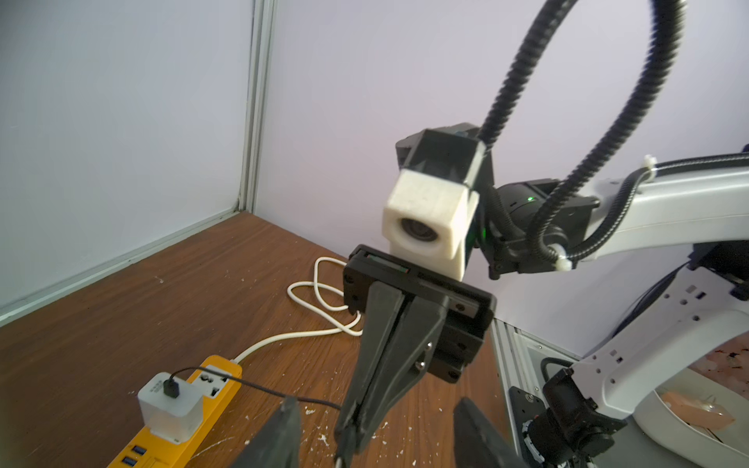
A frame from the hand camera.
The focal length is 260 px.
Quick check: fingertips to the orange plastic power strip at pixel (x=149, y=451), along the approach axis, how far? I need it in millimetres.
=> 85 mm.
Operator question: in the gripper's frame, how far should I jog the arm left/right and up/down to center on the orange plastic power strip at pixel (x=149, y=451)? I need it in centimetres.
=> Left: 22.1 cm, down: 18.7 cm.
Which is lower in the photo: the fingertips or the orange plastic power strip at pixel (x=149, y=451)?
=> The orange plastic power strip at pixel (x=149, y=451).
